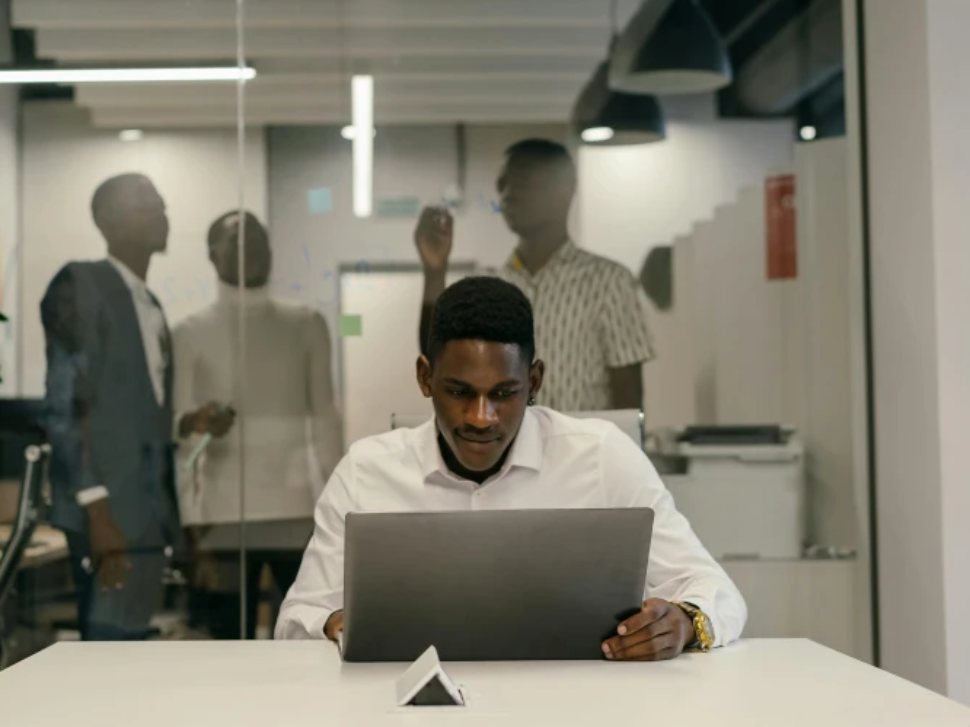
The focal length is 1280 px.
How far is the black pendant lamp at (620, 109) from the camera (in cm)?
406.2
